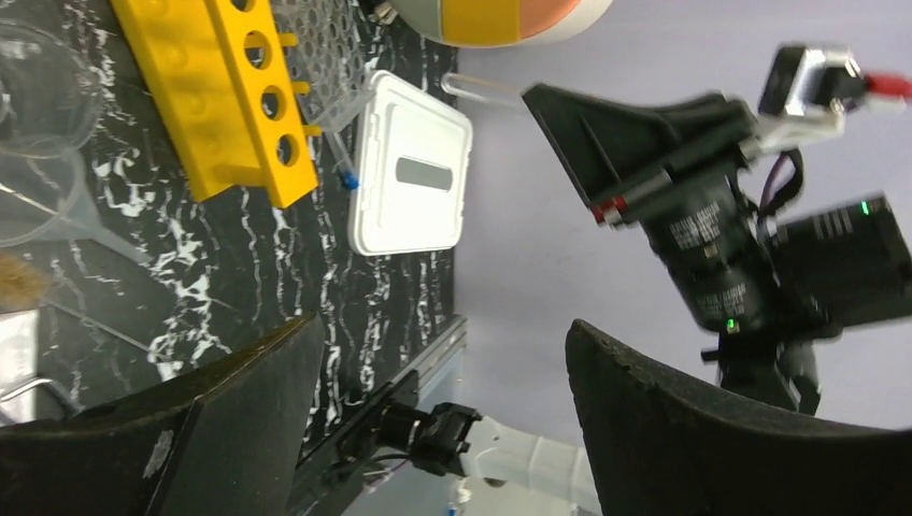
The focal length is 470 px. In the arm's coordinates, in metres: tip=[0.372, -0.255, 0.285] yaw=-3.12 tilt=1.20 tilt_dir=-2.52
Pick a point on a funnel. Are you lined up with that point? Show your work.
Funnel: at (48, 212)
Going straight down, the gripper lands at: (14, 229)
Offset right in the picture: about 0.018 m
Offset up in the picture: about 0.006 m
Picture right, in the arm's axes = (cos(yaw), sin(yaw)) = (cos(-3.12), sin(-3.12)) = (-1.000, -0.022)
Picture up, in the arm's axes = (-sin(yaw), cos(yaw)) = (0.022, -1.000)
Move = offset right * picture right + offset up * picture up = 0.018 * (-1.000, -0.022) + 0.006 * (0.022, -1.000) = (-0.018, -0.006) m
Goal = tip + move = (0.372, -0.255) + (-0.018, -0.006) = (0.354, -0.261) m
Distance to move = sqrt((-0.018)^2 + (-0.006)^2) = 0.019 m
Lined up (within 0.02 m)? 0.019 < 0.02, so yes
